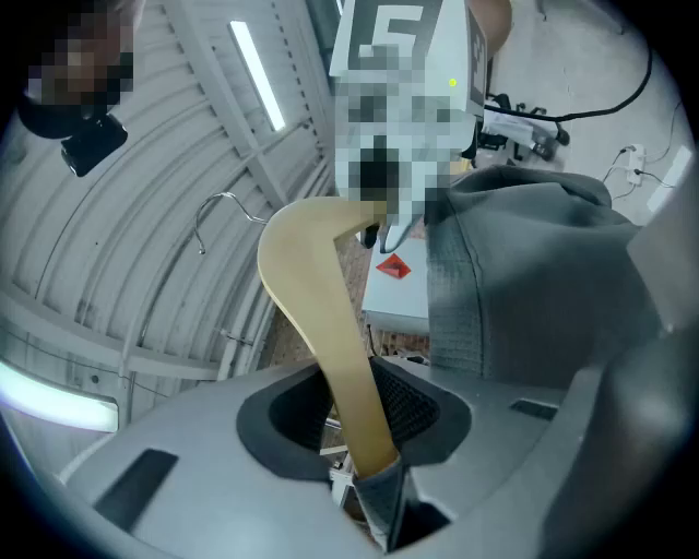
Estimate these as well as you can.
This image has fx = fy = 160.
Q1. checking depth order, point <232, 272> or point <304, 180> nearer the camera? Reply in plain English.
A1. Going with point <232, 272>.

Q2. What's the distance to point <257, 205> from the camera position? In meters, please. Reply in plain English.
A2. 1.64 meters or so.

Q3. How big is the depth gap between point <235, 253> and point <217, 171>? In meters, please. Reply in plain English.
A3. Something like 0.36 meters.

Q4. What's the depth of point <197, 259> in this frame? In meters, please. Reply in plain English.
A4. Around 1.07 meters.

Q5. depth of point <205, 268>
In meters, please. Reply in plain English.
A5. Close to 1.16 meters.

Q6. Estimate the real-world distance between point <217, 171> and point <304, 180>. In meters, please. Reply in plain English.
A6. It's about 1.37 meters.

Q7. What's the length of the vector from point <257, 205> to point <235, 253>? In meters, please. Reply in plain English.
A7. Close to 0.61 meters.

